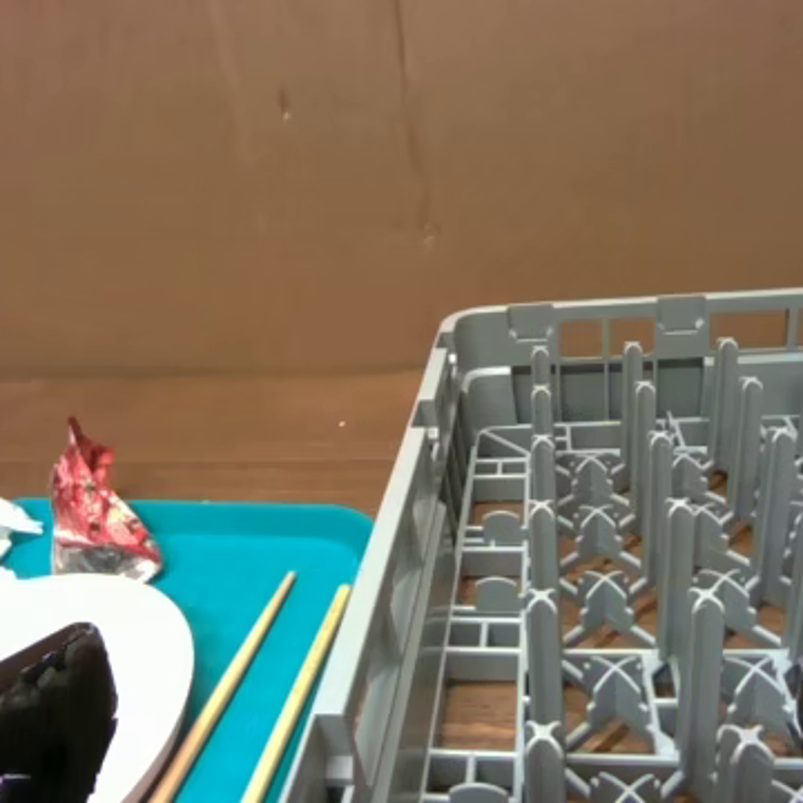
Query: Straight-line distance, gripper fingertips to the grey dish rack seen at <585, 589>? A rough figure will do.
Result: Roughly 0.26 meters.
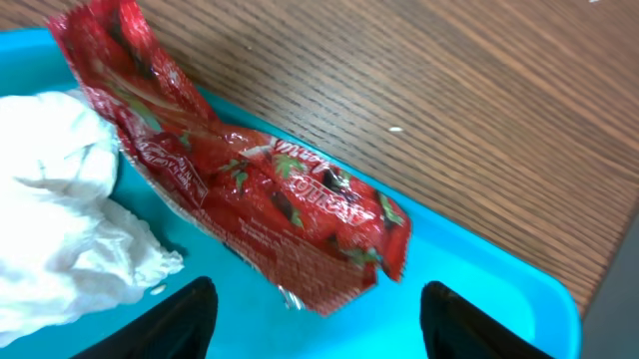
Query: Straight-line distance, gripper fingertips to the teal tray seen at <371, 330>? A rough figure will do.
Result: Roughly 0.09 meters.
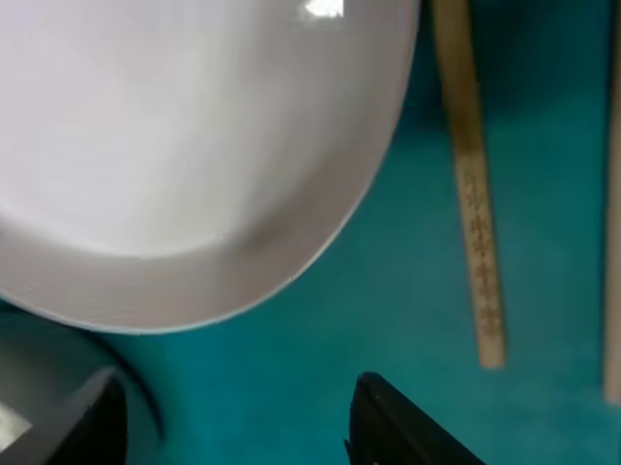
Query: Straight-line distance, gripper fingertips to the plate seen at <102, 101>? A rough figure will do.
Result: Roughly 0.10 meters.
